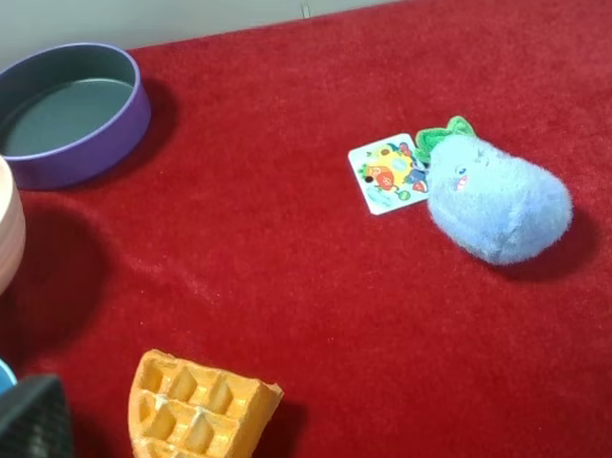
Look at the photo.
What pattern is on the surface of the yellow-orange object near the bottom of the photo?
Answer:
It has a waffle-like grid of raised ridges and square pockets.
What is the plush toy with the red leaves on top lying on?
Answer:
The leaves on the plush toy are green, not red, and it is lying on a red cloth-like surface.
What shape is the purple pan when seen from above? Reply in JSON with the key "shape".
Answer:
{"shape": "round"}
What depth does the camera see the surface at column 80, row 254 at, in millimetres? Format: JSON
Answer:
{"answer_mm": 529}
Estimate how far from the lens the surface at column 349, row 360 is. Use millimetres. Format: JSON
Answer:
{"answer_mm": 435}
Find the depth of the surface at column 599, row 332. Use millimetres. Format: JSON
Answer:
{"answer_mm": 419}
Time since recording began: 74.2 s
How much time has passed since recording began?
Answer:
74.2 s
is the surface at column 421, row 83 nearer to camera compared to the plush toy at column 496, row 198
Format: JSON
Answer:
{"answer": false}
